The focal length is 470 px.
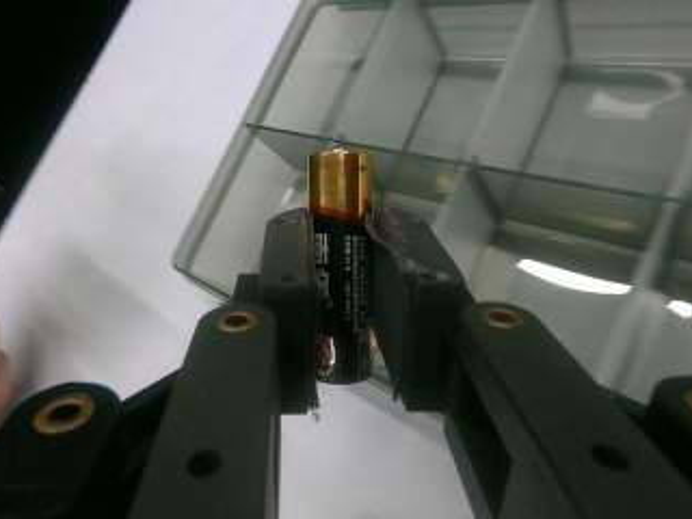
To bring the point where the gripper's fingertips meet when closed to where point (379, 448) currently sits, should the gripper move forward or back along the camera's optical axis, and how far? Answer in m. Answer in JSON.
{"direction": "forward", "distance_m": 0.046}

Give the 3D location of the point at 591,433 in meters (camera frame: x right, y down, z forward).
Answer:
(0.026, 0.019, 0.053)

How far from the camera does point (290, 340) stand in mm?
74

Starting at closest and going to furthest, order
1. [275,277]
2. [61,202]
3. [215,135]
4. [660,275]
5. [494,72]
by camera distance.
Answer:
[275,277] → [660,275] → [494,72] → [215,135] → [61,202]

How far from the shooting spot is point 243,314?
0.07 metres

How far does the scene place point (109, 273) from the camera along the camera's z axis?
27.2cm

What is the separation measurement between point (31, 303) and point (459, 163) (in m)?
0.31

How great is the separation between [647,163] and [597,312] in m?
0.05

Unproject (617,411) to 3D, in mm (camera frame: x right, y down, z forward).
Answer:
(31, 17, 56)

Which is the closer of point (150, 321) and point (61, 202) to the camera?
point (150, 321)

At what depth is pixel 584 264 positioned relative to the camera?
5.85 inches

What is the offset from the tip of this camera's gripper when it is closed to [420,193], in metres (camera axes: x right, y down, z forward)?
(0.028, -0.030, 0.061)

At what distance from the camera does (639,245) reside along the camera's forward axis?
139mm

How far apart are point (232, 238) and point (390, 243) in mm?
123

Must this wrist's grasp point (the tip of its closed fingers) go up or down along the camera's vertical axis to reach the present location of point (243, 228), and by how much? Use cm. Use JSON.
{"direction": "up", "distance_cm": 2.0}

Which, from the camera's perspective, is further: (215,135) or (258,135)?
(215,135)

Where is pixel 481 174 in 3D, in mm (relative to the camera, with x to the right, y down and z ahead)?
(37, -24, 135)

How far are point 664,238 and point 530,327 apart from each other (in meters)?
0.06

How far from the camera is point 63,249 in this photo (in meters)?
0.31

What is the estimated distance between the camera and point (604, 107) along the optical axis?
16.1 cm

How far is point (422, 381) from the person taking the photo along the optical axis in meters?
0.08

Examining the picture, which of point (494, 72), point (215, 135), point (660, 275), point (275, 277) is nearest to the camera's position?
point (275, 277)

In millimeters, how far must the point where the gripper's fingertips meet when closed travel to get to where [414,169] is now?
58

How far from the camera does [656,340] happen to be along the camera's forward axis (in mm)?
135

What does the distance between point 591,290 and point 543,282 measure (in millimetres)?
13

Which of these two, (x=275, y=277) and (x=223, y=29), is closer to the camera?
(x=275, y=277)

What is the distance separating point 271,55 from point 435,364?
233 mm
